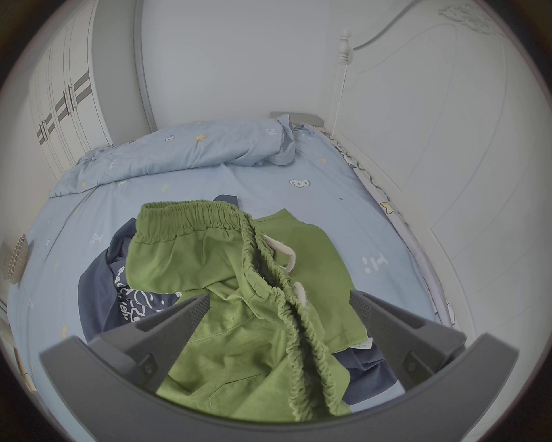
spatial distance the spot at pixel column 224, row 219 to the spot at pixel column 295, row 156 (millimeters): 408
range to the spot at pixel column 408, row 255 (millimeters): 233
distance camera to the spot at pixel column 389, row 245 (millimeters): 249
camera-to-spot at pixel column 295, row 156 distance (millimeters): 472
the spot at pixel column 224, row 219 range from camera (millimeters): 146
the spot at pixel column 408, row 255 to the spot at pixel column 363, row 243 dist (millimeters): 108
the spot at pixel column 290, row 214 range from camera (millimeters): 292
